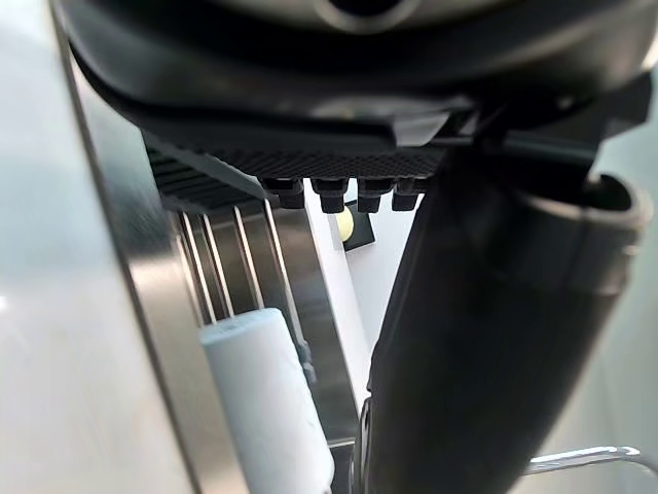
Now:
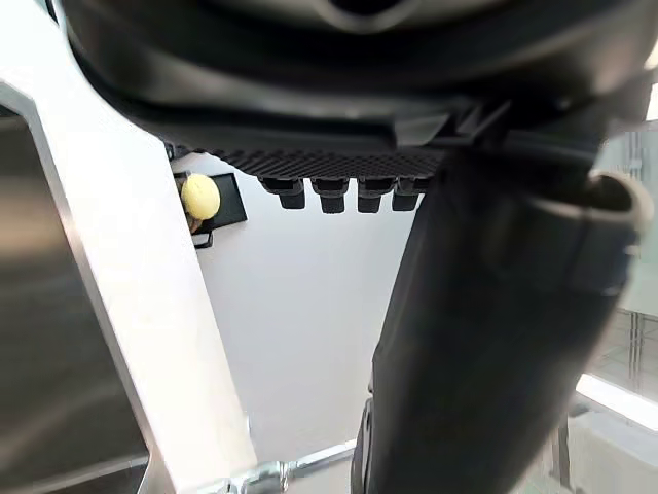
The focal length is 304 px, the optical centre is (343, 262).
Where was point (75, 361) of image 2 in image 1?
[315, 353]
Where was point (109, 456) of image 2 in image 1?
[329, 421]
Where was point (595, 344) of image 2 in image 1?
on the gripper
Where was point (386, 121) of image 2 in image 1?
on the gripper
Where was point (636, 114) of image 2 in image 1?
on the gripper
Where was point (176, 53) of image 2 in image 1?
on the gripper
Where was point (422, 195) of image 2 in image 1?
on the gripper
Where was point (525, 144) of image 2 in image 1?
on the gripper
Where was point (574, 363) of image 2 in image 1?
on the gripper
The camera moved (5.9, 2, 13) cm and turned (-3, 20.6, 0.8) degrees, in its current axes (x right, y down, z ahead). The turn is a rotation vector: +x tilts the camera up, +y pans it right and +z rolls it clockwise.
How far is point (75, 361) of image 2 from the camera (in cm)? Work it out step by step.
In image 1: (315, 353)
Lens distortion: small
With the camera's turn undone = (315, 353) rotated by (3, -20.6, -0.8) degrees = (198, 346)
Disparity in x = 198 − 75 = 123 px
Pixels from centre = 198 − 343 = -145 px
Depth = (focal length × move right − pixels from centre × move ahead) / disparity = (304 × 5.9 − (-145) × 13) / 123 = (1793.6 − (-1885)) / 123 = 3678.6 / 123 = 29.9 cm
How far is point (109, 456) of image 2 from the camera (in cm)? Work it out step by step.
In image 1: (329, 421)
Lens distortion: small
With the camera's turn undone = (329, 421) rotated by (3, -20.6, -0.8) degrees = (217, 414)
Disparity in x = 217 − 109 = 108 px
Pixels from centre = 217 − 343 = -126 px
Depth = (focal length × move right − pixels from centre × move ahead) / disparity = (304 × 5.9 − (-126) × 13) / 108 = (1793.6 − (-1638)) / 108 = 3431.6 / 108 = 31.8 cm
